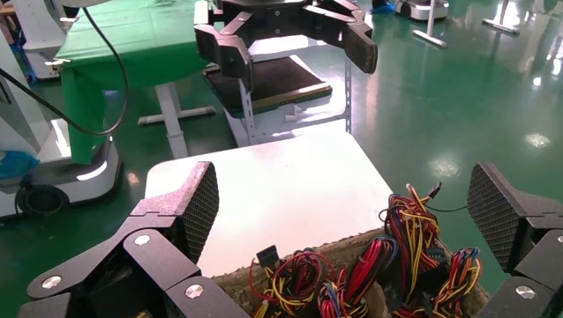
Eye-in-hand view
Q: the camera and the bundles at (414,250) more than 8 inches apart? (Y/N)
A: Y.
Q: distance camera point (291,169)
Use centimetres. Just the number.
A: 100.4
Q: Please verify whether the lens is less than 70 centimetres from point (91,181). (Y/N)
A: N.
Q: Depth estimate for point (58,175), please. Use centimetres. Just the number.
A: 168.6
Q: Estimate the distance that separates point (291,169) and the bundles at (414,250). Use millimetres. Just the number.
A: 605
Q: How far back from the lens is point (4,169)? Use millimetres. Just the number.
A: 1572
